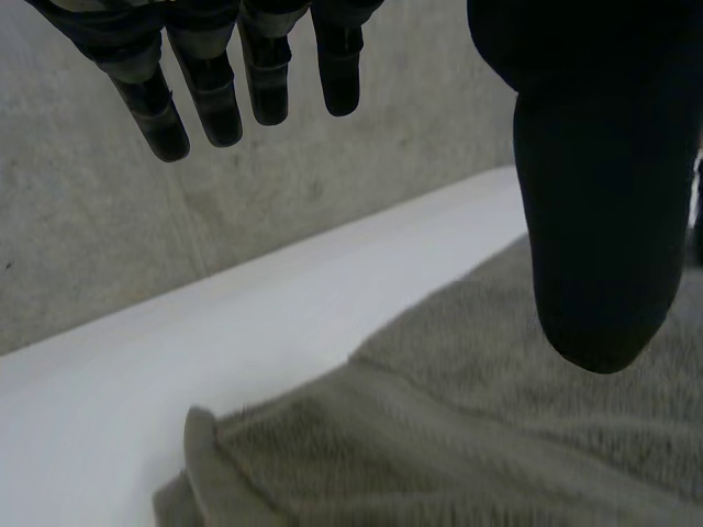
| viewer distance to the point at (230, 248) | 65 centimeters |
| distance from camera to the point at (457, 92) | 84 centimeters |
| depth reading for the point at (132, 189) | 57 centimeters |
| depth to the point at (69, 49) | 51 centimeters |
